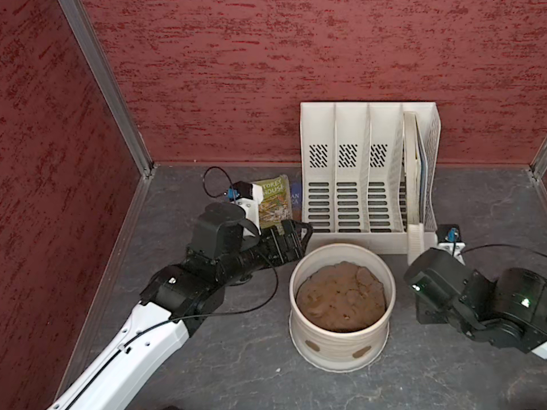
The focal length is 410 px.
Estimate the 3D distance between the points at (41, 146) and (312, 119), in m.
0.579
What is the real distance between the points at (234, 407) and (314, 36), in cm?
81.5
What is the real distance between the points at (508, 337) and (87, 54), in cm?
103.7
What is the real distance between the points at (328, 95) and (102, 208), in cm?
65.2
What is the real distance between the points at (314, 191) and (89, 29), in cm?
66.2
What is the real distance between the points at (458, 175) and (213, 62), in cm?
74.7
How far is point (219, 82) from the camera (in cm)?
105.3
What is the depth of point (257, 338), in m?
0.903
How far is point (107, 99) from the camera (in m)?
1.056
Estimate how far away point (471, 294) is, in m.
0.497
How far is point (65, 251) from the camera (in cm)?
89.0
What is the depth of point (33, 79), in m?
0.796
